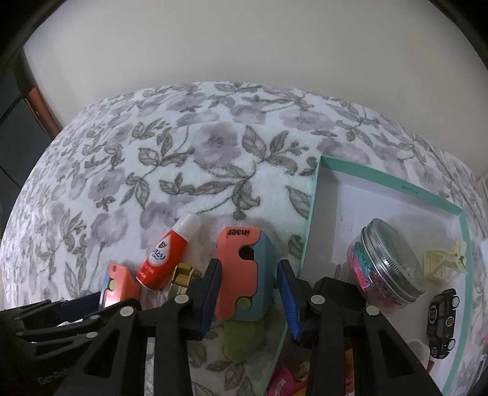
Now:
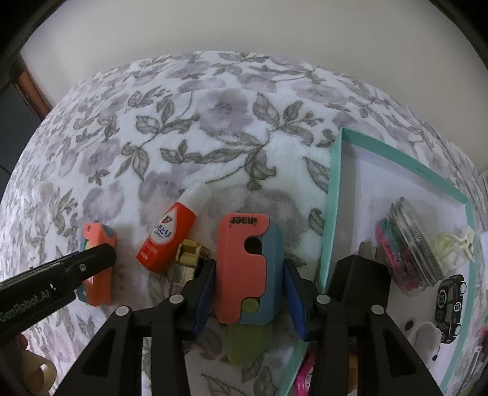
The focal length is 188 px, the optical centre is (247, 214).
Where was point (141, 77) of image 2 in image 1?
[145, 107]
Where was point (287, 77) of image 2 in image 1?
[276, 106]
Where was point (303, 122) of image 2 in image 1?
[288, 152]
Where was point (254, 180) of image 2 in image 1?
[239, 210]
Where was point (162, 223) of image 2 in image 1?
[158, 247]
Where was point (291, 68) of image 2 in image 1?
[281, 97]
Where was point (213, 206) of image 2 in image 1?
[202, 233]
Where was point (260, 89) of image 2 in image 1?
[250, 121]
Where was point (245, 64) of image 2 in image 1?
[238, 95]
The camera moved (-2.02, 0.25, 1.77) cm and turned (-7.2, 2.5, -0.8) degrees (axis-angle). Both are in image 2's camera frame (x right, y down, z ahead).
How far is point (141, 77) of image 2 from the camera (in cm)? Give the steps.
In image 1: (145, 107)
Lens distortion: too large to triangulate
Estimated depth ≈ 24.1 cm
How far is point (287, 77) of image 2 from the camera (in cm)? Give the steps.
In image 1: (276, 106)
Lens distortion: too large to triangulate
Estimated depth ≈ 21.2 cm
